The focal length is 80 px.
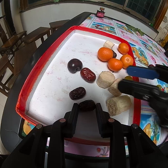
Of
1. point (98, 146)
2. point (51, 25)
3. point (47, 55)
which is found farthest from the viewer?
point (51, 25)

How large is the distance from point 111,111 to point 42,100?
122mm

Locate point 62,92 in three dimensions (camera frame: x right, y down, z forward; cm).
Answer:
(-3.8, 1.5, 13.9)

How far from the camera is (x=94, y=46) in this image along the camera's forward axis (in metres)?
0.212

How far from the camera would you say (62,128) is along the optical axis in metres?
0.067

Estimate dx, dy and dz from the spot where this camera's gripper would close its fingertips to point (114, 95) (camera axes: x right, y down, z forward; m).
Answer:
(0.053, -0.014, 0.015)

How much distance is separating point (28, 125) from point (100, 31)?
1.040 ft

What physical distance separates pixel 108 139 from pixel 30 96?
0.160m

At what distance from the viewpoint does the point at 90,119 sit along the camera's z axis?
0.400ft

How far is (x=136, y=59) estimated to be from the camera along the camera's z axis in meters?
0.225

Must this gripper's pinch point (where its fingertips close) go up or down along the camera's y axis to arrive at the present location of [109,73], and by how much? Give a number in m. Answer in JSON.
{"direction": "up", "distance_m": 0.055}

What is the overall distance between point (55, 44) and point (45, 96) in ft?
0.413

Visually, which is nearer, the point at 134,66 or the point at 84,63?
the point at 134,66

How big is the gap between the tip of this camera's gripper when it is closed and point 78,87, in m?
0.033

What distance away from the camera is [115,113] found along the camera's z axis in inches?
4.42

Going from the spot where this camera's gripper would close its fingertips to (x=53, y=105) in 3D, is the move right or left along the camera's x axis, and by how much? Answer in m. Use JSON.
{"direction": "left", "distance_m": 0.057}

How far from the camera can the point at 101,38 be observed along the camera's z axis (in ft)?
0.783

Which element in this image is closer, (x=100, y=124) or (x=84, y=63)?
(x=100, y=124)

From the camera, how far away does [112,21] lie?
0.423 meters

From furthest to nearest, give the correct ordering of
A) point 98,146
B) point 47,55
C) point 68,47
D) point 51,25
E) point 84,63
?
point 51,25, point 68,47, point 84,63, point 47,55, point 98,146

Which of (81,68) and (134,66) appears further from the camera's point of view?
(81,68)

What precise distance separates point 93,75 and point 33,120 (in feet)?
0.429

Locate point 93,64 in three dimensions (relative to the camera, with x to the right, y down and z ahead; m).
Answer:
(0.021, -0.045, 0.178)

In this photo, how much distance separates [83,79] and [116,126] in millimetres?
109

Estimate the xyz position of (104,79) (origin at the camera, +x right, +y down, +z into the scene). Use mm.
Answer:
(36, -7, 134)

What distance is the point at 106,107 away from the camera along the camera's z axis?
13.3 cm

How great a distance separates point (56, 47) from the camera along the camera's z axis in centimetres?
17.6
